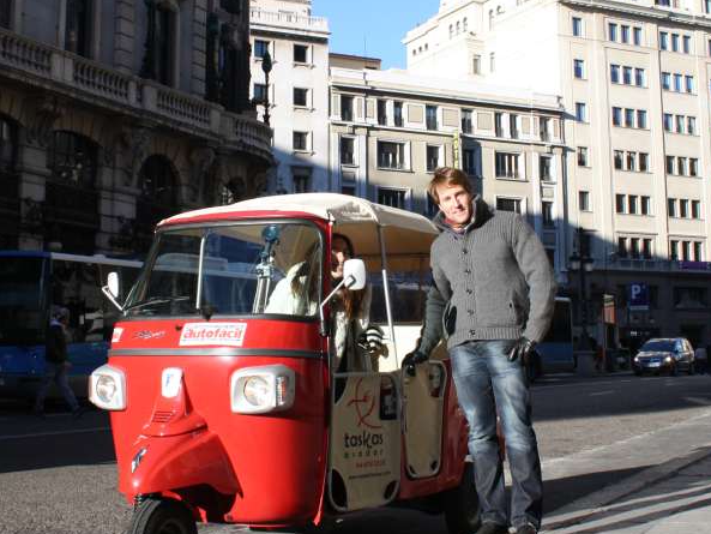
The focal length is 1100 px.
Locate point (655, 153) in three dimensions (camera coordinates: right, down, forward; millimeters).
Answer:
(21412, -8185, 79221)

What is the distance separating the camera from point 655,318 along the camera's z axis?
7591cm

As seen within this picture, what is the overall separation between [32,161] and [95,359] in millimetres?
7567

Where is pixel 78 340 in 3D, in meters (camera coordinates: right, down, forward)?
(-5.82, 1.53, 23.12)

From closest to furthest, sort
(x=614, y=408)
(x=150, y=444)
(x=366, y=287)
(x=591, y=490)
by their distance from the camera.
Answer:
(x=150, y=444), (x=366, y=287), (x=591, y=490), (x=614, y=408)

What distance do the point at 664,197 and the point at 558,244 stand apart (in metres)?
11.3

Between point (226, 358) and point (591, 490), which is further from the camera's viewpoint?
point (591, 490)

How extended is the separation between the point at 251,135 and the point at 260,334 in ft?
105

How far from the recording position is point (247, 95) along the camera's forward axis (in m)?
38.8

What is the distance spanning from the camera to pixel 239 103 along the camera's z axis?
3806 centimetres

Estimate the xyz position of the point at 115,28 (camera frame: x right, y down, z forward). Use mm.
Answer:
(-7032, -6990, 31668)

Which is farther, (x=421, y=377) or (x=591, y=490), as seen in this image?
(x=591, y=490)

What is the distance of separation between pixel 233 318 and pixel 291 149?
60.2 m

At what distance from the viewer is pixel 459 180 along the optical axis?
6519 mm

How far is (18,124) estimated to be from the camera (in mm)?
27980

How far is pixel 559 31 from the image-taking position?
250ft

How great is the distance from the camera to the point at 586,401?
23.6 m

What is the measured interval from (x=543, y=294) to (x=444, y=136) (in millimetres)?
64992

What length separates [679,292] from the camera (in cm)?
7749

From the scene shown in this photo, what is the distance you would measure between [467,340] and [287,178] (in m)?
59.5

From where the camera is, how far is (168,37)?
34355 millimetres

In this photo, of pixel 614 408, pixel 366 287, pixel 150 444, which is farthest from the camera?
pixel 614 408

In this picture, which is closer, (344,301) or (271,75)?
(344,301)
